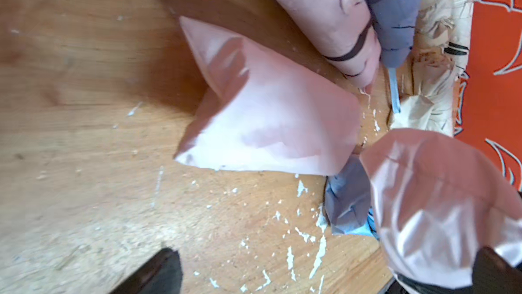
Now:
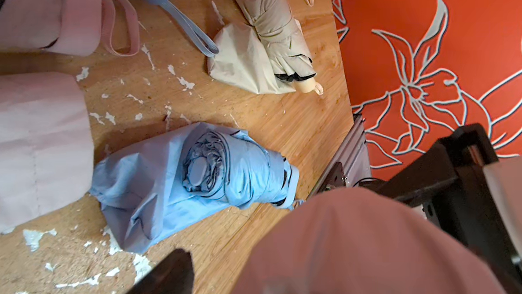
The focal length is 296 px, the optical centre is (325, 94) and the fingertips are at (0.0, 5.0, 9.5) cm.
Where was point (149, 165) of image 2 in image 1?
[367, 173]
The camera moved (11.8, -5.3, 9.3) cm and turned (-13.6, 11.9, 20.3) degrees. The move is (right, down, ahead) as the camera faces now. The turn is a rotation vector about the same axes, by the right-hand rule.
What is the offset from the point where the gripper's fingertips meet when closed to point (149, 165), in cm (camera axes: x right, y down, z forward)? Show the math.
Same point in image 1: (367, 173)
Lens distortion: small
With the camera's turn undone = (367, 173) rotated by (13.6, -11.9, -20.3) degrees = (317, 94)
Disparity in x = 317 - 149 = 168 px
Pixels from centre = 317 - 325 = -8 px
Depth = (focal length × move right - pixels from centre × move ahead) / disparity = (296 × 11.8 - (-8) × 9.3) / 168 = (3492.8 - (-74.4)) / 168 = 3567.2 / 168 = 21.2 cm
Right of the camera ≈ -12.7 cm
Down from the camera ≈ 4.8 cm
From the fingertips = (right, down, depth) - fingertips = (-12.7, 4.8, 21.2) - (0.0, 5.0, 9.5) = (-12.7, -0.2, 11.7) cm
Is that point where the fingertips would close? no
